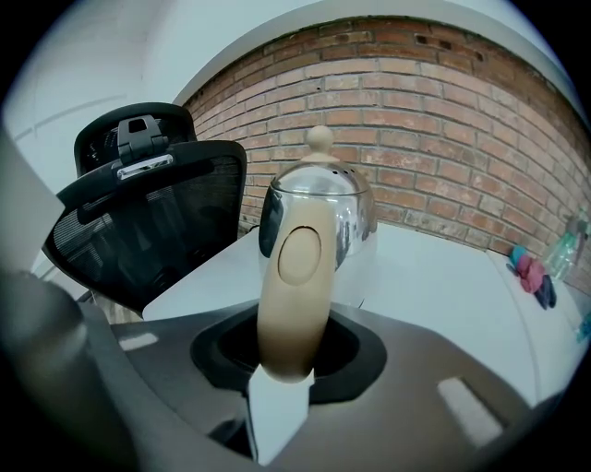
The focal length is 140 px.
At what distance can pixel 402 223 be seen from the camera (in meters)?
0.395

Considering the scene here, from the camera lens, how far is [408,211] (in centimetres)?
37.0

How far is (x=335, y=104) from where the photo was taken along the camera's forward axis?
339 millimetres

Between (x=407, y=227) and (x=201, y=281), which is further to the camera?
(x=407, y=227)

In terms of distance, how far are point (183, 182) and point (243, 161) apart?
167 mm

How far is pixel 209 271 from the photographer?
0.919ft

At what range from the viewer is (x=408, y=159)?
0.309 meters

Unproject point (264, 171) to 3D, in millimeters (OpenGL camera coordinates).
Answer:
(-128, 264, -599)

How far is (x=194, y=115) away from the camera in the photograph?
0.679 meters

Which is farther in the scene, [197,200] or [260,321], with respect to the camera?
[197,200]

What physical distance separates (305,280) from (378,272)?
25.2 centimetres

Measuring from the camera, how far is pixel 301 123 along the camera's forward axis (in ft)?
1.387

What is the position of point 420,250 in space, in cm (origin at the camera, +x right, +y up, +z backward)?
(34.4, -5.7, -29.7)

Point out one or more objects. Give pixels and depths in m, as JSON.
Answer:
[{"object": "beige handle", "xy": [295, 277], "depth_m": 0.082}]

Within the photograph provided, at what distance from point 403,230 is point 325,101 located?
485 millimetres

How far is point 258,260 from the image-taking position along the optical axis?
310mm

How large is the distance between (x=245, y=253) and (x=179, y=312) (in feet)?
0.634

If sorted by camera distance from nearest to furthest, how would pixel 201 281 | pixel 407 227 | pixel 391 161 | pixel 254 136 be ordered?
pixel 201 281
pixel 391 161
pixel 407 227
pixel 254 136
